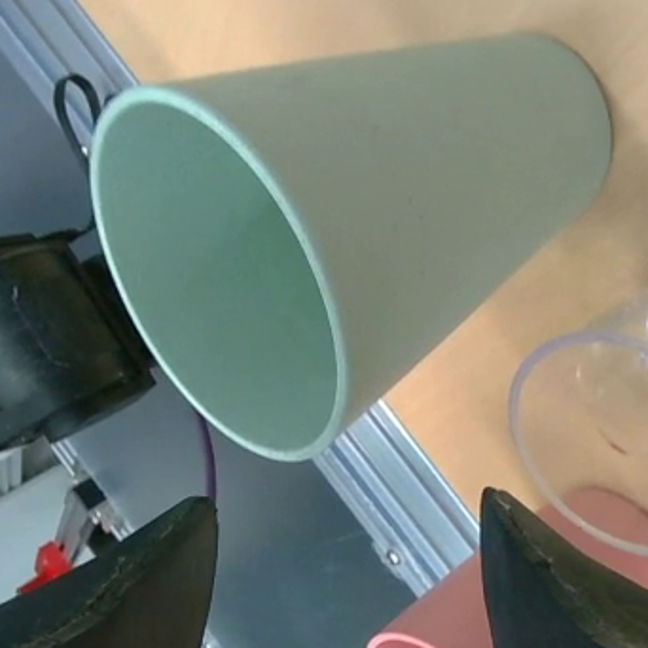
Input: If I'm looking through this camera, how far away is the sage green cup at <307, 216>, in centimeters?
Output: Maybe 13.0 centimeters.
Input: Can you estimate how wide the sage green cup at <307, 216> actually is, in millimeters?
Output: I'd put it at 72 millimeters.
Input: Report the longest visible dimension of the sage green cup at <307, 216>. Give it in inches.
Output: I'd guess 4.7 inches.
